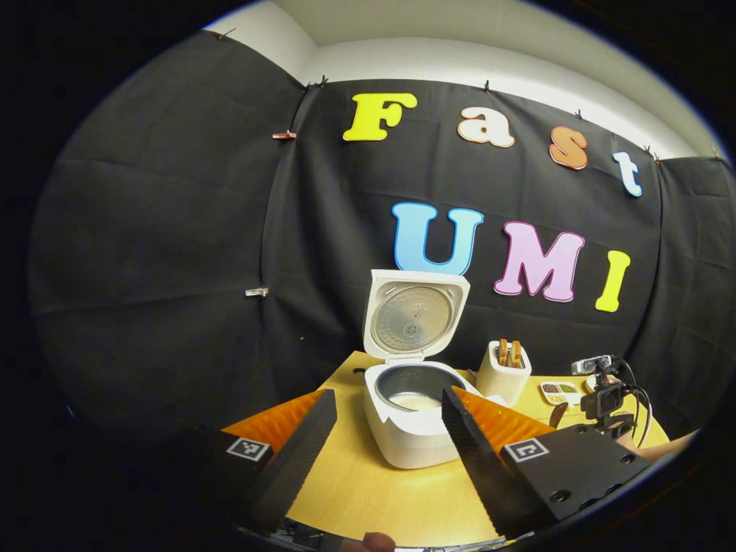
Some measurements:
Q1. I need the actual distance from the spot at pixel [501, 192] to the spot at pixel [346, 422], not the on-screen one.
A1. approximately 0.998 m

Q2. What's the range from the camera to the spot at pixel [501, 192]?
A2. approximately 0.774 m

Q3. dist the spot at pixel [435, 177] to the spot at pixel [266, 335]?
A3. approximately 1.008 m

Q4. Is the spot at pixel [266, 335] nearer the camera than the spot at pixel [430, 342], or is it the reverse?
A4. the spot at pixel [430, 342]

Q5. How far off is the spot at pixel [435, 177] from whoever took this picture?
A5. approximately 0.826 m

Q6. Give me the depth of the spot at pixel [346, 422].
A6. approximately 0.528 m

